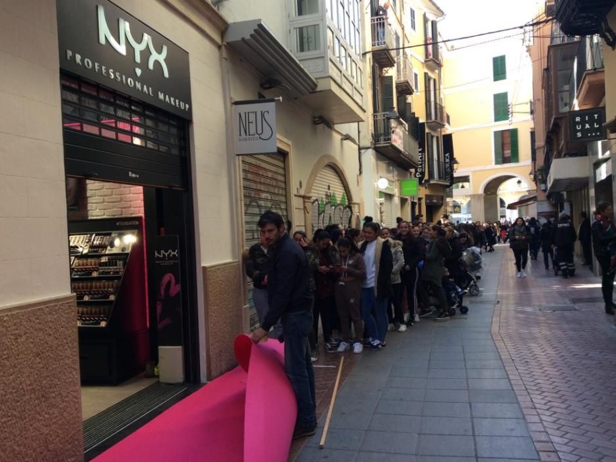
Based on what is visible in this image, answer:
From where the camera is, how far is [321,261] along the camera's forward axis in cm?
735

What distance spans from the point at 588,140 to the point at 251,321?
900cm

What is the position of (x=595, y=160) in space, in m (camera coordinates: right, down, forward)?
(7.31, -1.78, 13.35)

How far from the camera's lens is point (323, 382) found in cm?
601

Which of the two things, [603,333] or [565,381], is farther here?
[603,333]

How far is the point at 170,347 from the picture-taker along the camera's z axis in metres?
6.12

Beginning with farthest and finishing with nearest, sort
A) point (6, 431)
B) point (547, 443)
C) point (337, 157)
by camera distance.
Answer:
1. point (337, 157)
2. point (547, 443)
3. point (6, 431)

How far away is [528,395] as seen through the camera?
521 centimetres

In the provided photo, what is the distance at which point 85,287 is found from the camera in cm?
620

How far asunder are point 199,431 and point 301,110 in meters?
8.12

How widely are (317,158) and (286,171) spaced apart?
88.4 inches

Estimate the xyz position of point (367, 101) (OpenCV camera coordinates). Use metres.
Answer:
(2.04, -4.44, 18.09)

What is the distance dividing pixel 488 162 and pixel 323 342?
36.5 meters

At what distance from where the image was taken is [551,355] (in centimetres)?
671

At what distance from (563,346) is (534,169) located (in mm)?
30337

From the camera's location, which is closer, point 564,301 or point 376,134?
point 564,301

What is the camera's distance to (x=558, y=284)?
13.7 m

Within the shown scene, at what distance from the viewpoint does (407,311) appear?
9061 millimetres

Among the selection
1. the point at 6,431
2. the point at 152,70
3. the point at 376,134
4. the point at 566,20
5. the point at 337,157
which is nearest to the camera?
the point at 6,431

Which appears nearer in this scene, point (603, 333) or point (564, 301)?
point (603, 333)

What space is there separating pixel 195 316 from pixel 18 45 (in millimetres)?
3498

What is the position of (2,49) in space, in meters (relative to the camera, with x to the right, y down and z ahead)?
(-2.03, -1.20, 3.49)

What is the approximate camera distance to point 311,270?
6934mm
